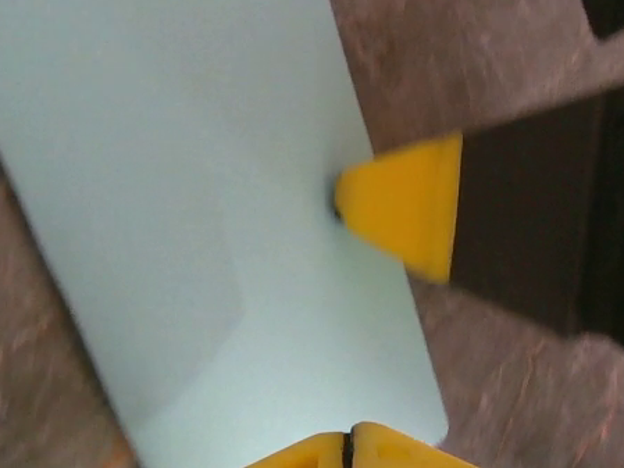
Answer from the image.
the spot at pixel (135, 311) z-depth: 120 millimeters
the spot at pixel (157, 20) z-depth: 125 millimeters
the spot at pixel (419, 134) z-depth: 177 millimeters
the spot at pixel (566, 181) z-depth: 120 millimeters
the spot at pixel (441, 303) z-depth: 182 millimeters
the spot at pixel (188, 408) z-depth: 126 millimeters
